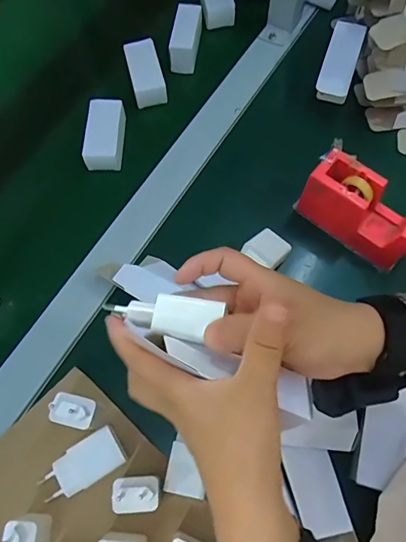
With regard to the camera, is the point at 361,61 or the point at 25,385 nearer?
the point at 25,385

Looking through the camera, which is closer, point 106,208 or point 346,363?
point 346,363

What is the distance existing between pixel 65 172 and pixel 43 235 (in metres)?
0.130

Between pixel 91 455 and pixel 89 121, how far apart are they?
403 millimetres

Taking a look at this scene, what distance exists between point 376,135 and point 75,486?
0.545m

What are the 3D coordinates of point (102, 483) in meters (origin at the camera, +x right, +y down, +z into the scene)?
(-0.093, 0.197, 0.400)

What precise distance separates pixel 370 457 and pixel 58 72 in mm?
815

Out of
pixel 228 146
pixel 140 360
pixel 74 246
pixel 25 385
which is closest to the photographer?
pixel 140 360

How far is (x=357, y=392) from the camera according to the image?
1.005 ft

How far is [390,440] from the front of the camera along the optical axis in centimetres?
41.8

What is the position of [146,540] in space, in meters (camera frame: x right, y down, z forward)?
(-0.052, 0.250, 0.401)

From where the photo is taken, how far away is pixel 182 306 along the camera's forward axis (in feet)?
0.882

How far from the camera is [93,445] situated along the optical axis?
0.408m

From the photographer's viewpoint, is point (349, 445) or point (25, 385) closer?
point (349, 445)

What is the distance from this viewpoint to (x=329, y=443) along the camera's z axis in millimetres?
395

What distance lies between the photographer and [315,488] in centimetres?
38.0

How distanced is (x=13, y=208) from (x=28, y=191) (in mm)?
42

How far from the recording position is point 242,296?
0.956 ft

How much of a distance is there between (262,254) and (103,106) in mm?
295

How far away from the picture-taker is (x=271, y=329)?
23.0 cm

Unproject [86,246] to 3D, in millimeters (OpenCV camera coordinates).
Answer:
(-237, -49, 872)

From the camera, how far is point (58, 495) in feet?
1.310

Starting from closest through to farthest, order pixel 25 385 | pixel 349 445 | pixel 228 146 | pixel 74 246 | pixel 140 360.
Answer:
pixel 140 360, pixel 349 445, pixel 25 385, pixel 228 146, pixel 74 246
